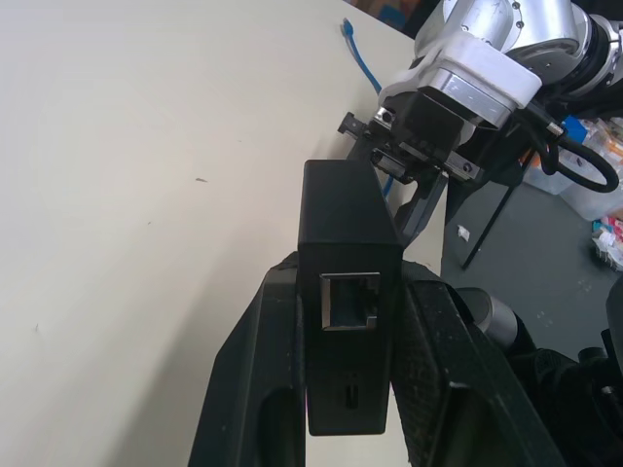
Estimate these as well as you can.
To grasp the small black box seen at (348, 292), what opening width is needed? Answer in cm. About 1.8cm across.
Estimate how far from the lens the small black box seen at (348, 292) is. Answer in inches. Maybe 3.0in.
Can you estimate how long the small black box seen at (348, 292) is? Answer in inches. Somewhere around 2.8in.
